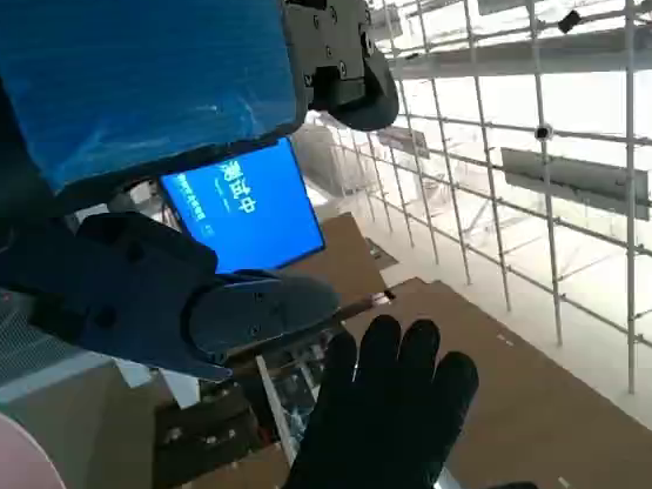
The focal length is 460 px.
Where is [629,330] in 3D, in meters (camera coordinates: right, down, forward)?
(1.892, 0.541, 2.915)

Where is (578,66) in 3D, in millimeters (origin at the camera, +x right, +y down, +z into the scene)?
(1407, -992, 2636)

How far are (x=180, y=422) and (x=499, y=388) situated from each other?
2102 mm

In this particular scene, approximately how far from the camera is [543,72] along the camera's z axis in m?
2.876

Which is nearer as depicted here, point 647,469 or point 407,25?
point 647,469

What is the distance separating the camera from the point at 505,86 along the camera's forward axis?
3274 millimetres

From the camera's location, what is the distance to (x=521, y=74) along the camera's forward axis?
3.075 metres

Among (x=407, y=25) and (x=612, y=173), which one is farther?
(x=407, y=25)

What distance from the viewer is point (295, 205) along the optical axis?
128.7 centimetres

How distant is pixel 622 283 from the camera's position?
2.925 m

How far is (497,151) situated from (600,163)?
85.0 cm

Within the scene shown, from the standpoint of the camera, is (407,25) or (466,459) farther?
(407,25)

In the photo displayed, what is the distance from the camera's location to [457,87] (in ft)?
12.273

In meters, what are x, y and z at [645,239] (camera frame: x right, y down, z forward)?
(1.829, -0.029, 2.693)

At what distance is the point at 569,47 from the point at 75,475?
3.333m

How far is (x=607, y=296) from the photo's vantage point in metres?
3.046

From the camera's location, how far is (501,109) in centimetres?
338.2

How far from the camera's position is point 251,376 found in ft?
11.170

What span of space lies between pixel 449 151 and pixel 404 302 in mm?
1379

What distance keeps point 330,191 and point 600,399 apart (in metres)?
3.405

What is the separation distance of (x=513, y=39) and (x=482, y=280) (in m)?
1.967
